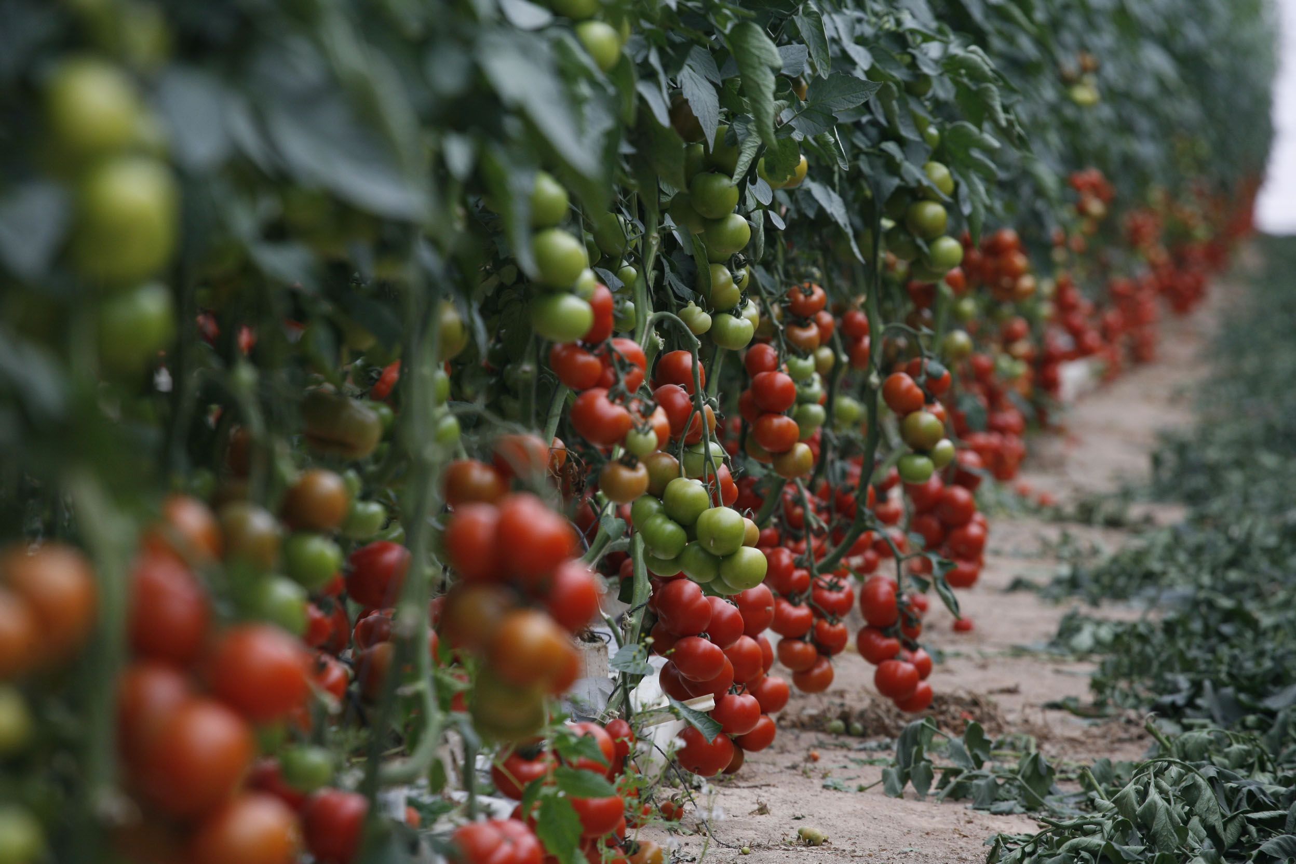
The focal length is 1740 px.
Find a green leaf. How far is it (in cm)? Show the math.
Position in the image: (538, 93)
Opposite edges: (490, 30), (599, 178)
Size in pixels = sqrt((599 - 490)**2 + (178 - 30)**2) = 184 px
Real size ~ 10.9 cm
Depth = focal length * real size / size in pixels = 1740 * 10.9 / 184 = 103.1 cm
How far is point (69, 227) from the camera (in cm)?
88.4
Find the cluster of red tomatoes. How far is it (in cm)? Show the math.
Position in the image: (513, 585)
Opposite edges: (503, 438), (521, 736)
Size in pixels = sqrt((521 - 503)**2 + (736 - 438)**2) = 299 px
Real size ~ 17.9 cm
Depth = focal length * real size / size in pixels = 1740 * 17.9 / 299 = 104.2 cm
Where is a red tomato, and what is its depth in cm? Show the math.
Position in the image: (167, 610)
Opposite edges: (156, 553), (178, 665)
Size in pixels = sqrt((178 - 156)**2 + (665 - 553)**2) = 114 px
Real size ~ 5.9 cm
Depth = focal length * real size / size in pixels = 1740 * 5.9 / 114 = 90.1 cm
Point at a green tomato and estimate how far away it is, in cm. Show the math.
Position in the image: (126, 220)
Opposite edges: (108, 283), (144, 158)
Size in pixels = sqrt((144 - 108)**2 + (283 - 158)**2) = 130 px
Real size ~ 6.4 cm
Depth = focal length * real size / size in pixels = 1740 * 6.4 / 130 = 85.7 cm
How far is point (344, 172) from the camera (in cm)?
92.9
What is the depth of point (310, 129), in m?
0.934
